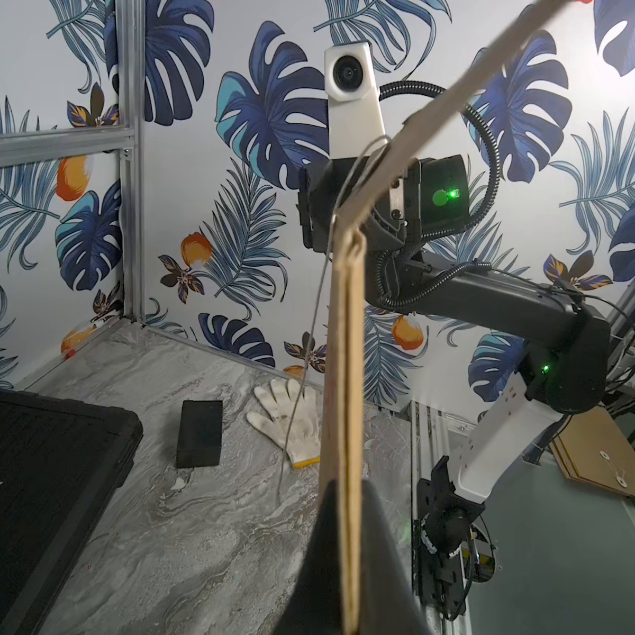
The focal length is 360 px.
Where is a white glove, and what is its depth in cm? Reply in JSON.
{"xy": [279, 398], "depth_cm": 77.8}
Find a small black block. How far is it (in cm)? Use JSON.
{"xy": [198, 453], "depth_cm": 59.2}
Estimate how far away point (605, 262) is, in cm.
66.9
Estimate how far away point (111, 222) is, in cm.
77.2
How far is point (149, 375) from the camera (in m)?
0.737
